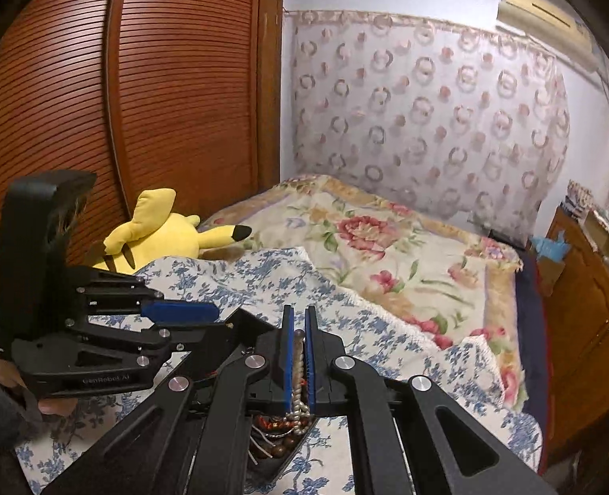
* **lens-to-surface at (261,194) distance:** 123.4 cm
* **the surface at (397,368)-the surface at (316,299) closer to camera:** The surface at (397,368)
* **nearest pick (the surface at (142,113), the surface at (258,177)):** The surface at (142,113)
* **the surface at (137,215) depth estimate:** 52.3 cm
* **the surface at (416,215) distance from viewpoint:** 115.5 cm
